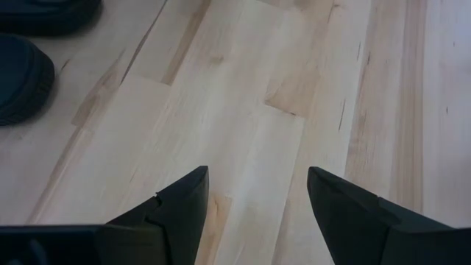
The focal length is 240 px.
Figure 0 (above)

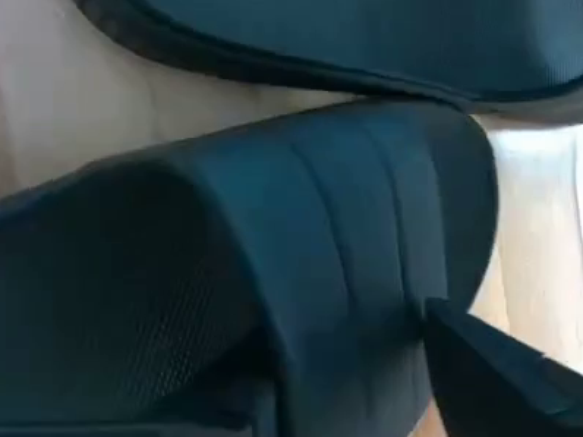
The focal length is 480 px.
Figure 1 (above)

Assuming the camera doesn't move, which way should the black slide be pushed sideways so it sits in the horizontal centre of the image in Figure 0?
right
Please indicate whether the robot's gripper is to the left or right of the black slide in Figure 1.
left
